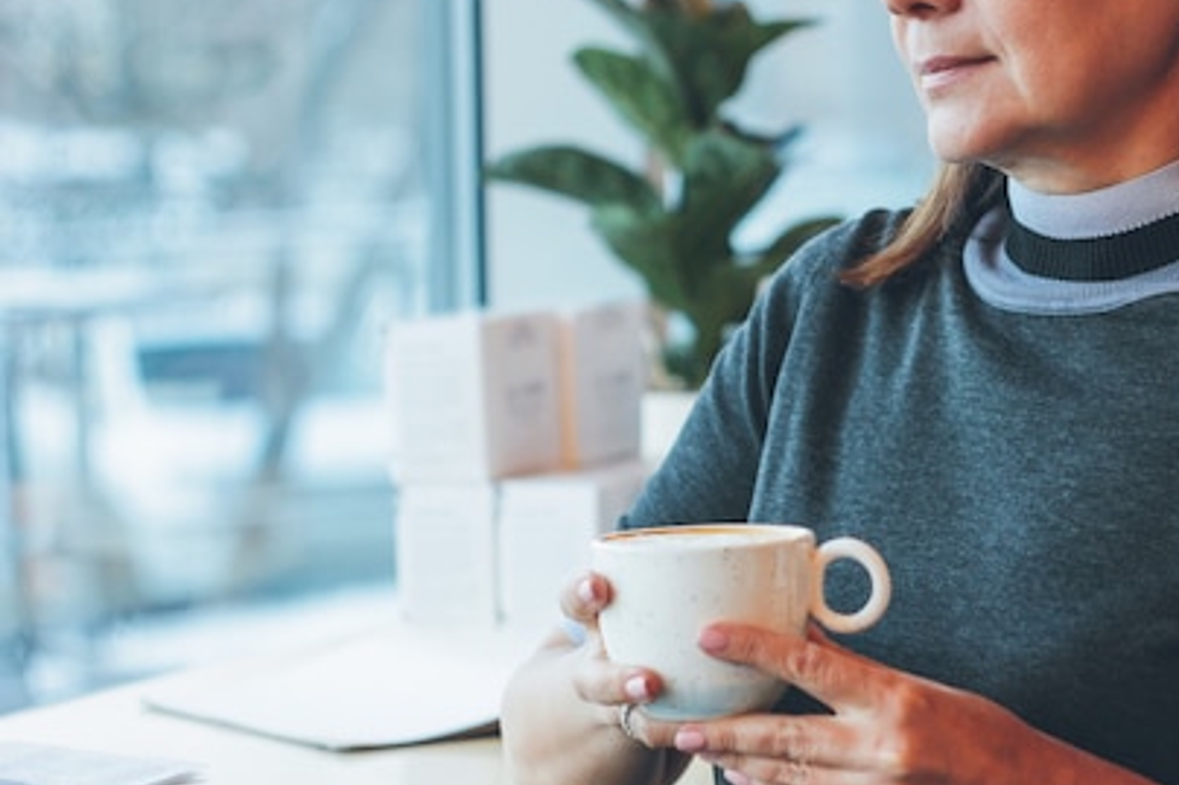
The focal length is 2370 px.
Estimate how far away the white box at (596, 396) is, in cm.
207.8
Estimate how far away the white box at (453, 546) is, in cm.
200.8
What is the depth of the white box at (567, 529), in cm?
197.4
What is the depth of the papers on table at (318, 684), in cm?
181.1
